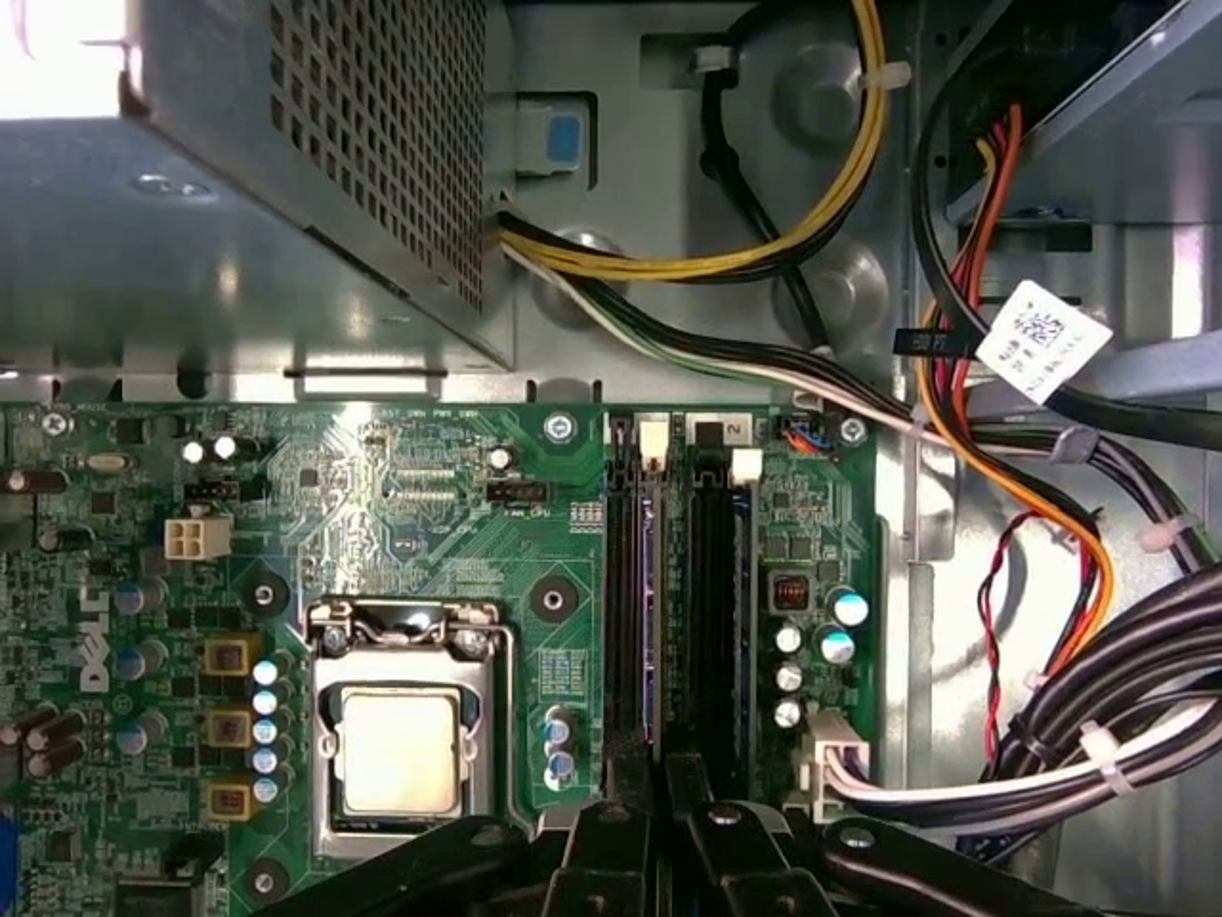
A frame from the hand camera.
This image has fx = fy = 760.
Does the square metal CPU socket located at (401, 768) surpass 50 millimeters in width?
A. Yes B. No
B
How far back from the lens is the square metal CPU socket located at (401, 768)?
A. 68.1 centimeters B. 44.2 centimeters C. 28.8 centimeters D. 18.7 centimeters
D
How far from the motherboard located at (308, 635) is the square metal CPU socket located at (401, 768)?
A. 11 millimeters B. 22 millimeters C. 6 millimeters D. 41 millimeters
D
